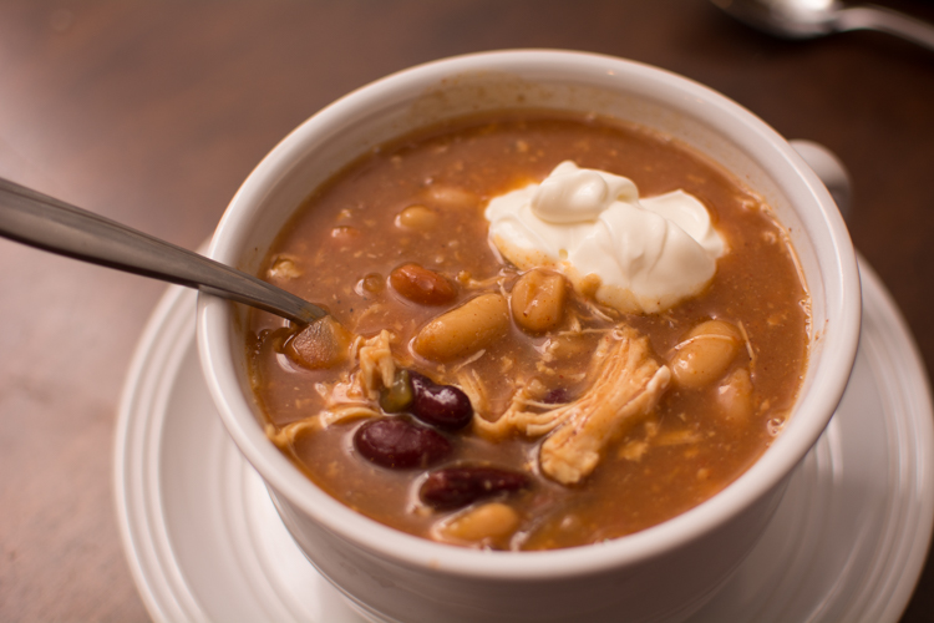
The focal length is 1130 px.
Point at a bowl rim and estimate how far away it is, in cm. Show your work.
Location: (556, 558)
Endpoints: (202, 354), (854, 334)
Size in pixels = sqrt((854 - 202)^2 + (354 - 334)^2) = 652 px
True size ≈ 10.2 cm
Depth = focal length * true size / size in pixels = 1130 * 10.2 / 652 = 17.7 cm
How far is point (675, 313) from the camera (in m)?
0.208
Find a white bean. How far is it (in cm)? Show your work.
Location: (463, 329)
Endpoints: (416, 351), (508, 307)
Size in pixels = sqrt((508 - 416)^2 + (351 - 307)^2) = 102 px
True size ≈ 1.8 cm
Depth = focal length * true size / size in pixels = 1130 * 1.8 / 102 = 19.9 cm
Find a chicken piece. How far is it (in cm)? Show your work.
Location: (592, 410)
Endpoints: (539, 452), (654, 360)
Size in pixels = sqrt((654 - 539)^2 + (452 - 360)^2) = 147 px
True size ≈ 2.5 cm
Depth = focal length * true size / size in pixels = 1130 * 2.5 / 147 = 19.2 cm
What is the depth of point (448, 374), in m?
0.200
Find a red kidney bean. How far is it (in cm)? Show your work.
Location: (468, 485)
Endpoints: (419, 492), (528, 477)
Size in pixels = sqrt((528 - 419)^2 + (492 - 477)^2) = 110 px
True size ≈ 1.8 cm
Depth = focal length * true size / size in pixels = 1130 * 1.8 / 110 = 18.5 cm
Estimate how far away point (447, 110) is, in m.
0.236
